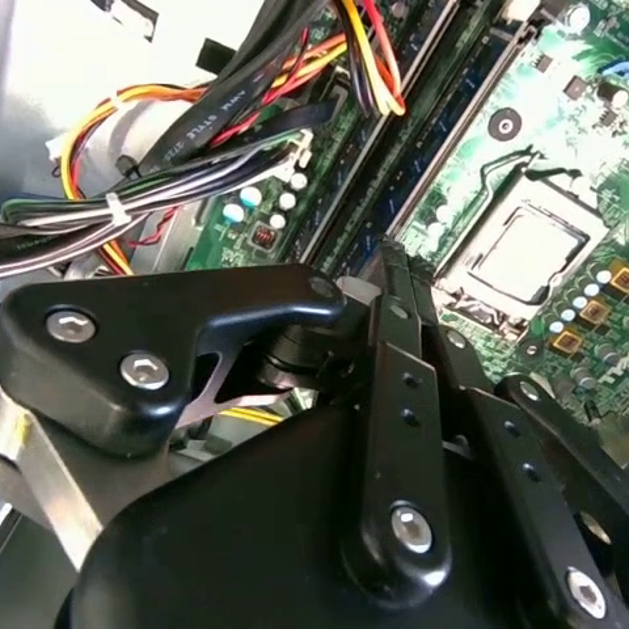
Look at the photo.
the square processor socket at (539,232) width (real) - 54 mm
